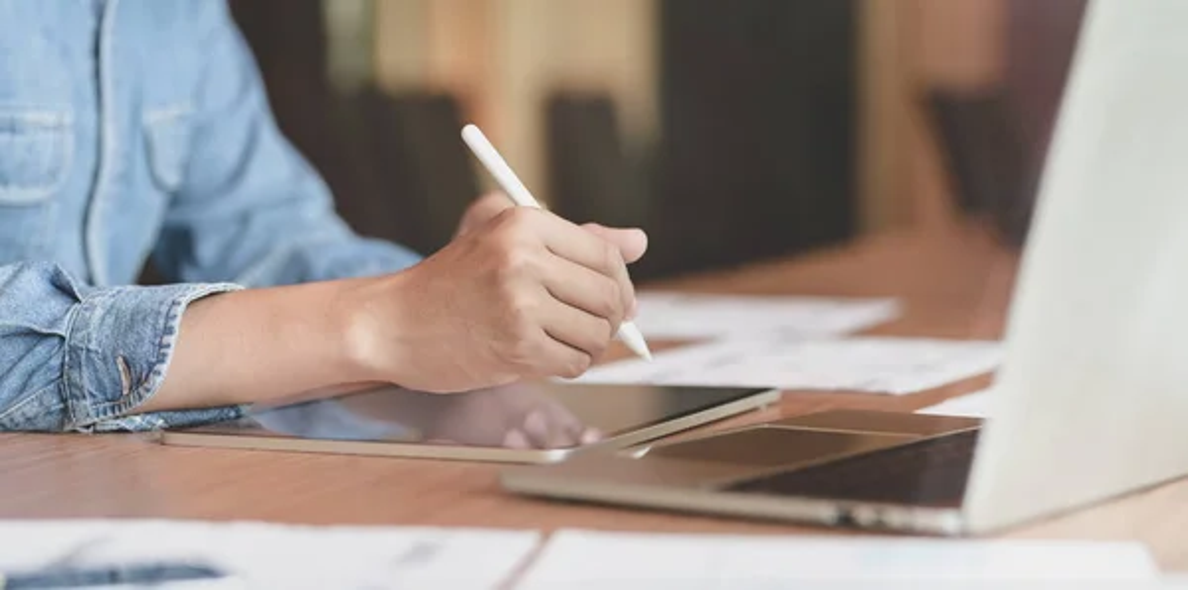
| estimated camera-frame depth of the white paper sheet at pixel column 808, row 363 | 1.602 m |
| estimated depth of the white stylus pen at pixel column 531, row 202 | 1.325 m |
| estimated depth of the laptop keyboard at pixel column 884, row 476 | 1.099 m |
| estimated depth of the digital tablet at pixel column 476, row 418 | 1.302 m |
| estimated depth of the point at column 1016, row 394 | 1.007 m |
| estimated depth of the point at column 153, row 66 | 1.713 m |
